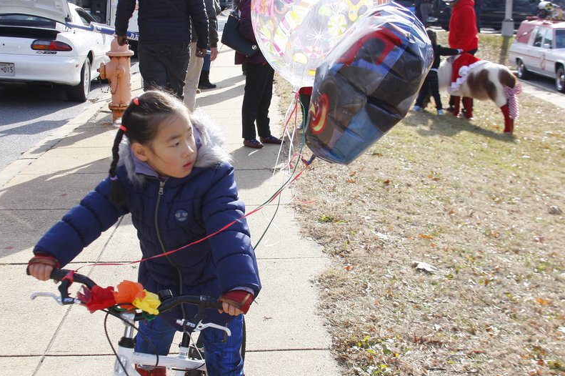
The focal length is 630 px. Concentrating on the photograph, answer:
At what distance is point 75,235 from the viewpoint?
228 centimetres

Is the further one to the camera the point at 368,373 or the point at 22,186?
the point at 22,186

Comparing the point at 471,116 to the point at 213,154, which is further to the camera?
the point at 471,116

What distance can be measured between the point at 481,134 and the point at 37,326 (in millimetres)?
7410

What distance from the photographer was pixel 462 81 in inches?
394

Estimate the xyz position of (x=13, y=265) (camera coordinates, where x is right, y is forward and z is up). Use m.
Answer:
(-1.86, 4.34, -0.54)

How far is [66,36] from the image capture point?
981cm

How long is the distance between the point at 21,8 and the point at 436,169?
7.07 m

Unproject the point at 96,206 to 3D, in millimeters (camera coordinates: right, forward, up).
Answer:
(-698, 2362, -71)

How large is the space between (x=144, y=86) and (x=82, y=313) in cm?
339

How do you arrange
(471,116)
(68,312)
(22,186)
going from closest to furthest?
1. (68,312)
2. (22,186)
3. (471,116)

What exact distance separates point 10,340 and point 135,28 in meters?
12.9

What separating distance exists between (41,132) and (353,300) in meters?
6.07

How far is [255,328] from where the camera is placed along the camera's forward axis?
3.64 m

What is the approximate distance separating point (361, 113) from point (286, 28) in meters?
1.25

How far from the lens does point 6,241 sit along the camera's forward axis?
4.73 m

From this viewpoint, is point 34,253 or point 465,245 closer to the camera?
point 34,253

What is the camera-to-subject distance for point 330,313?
12.4 ft

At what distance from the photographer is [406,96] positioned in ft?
8.26

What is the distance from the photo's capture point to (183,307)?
7.64 ft

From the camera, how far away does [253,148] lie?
24.2ft

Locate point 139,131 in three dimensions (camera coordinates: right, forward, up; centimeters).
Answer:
(-51, 225, 20)

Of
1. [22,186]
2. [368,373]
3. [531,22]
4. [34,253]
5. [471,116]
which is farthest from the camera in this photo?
[531,22]
